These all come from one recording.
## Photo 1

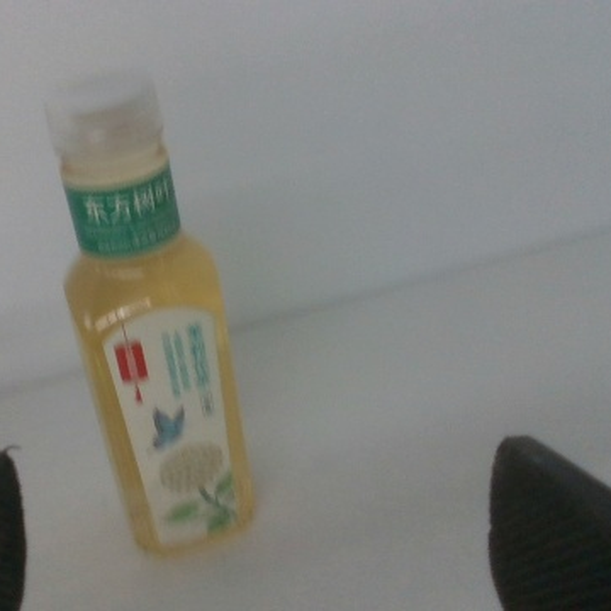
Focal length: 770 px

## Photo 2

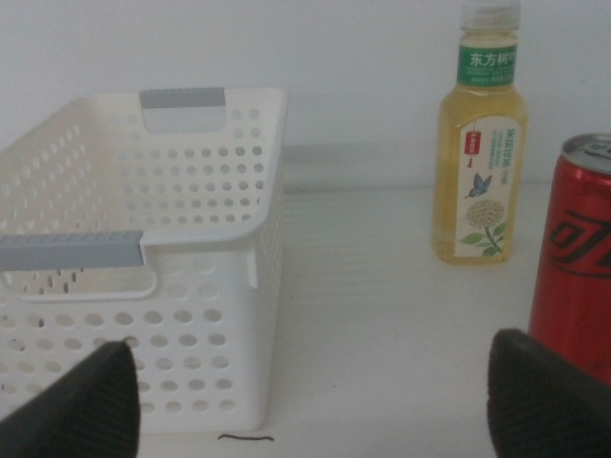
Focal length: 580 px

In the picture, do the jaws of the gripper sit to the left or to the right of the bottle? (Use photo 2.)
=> left
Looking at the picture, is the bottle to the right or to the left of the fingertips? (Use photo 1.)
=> left
